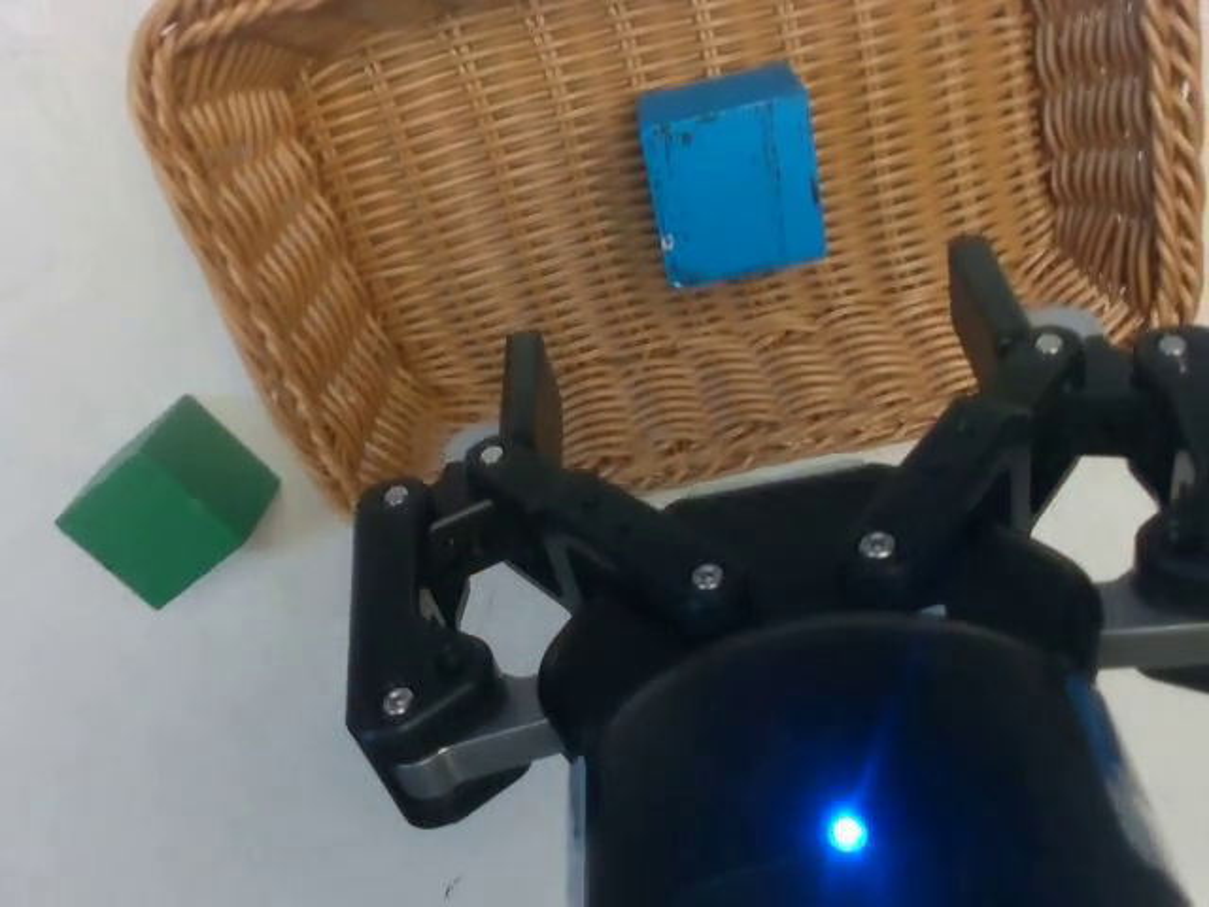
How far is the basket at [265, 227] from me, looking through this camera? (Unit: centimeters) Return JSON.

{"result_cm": 37.4}

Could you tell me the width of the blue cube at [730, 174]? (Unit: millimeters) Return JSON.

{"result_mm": 50}

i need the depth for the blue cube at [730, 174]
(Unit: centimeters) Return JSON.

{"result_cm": 34.2}

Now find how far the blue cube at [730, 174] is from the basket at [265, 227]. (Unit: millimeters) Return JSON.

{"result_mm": 151}

